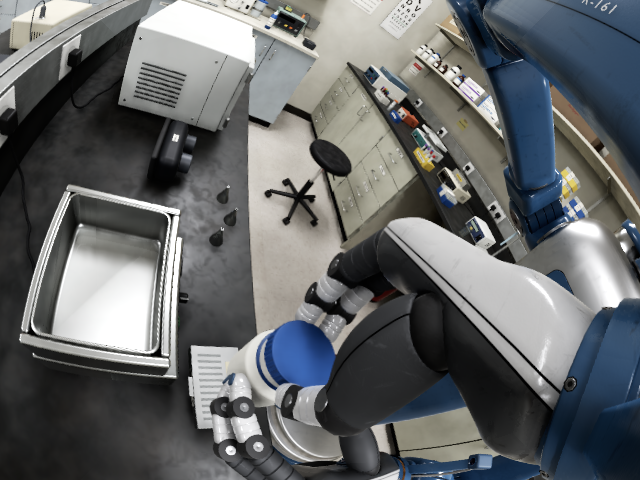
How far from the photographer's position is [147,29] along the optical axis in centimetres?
43.9

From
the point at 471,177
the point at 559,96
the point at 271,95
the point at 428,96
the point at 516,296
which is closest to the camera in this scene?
the point at 516,296

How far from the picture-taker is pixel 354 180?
2228mm

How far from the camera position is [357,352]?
105mm

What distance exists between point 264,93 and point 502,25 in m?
2.511

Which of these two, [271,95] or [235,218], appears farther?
[271,95]

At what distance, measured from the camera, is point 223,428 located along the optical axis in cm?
20.4

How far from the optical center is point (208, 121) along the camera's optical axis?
697 mm

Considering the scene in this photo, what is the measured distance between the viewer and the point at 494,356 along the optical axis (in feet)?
0.213

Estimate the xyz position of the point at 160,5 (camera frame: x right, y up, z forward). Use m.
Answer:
(-1.185, 1.742, 1.373)

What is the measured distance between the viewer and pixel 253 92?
2.236 meters

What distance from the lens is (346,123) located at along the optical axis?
2480mm

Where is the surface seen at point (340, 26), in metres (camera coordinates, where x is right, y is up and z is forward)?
(0.208, 2.168, 2.332)

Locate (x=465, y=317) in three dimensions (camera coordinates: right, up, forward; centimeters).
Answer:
(4.6, -2.4, 8.0)

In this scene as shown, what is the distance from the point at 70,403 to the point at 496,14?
625mm

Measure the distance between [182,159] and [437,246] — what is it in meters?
0.583

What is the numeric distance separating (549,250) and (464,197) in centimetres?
143.8

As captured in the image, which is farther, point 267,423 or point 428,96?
point 428,96

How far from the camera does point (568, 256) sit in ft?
1.296

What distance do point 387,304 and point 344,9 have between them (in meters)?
3.102

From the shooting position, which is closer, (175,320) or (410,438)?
(175,320)

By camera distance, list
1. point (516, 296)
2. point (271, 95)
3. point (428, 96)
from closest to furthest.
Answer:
point (516, 296)
point (271, 95)
point (428, 96)

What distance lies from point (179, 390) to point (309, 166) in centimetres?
250.6
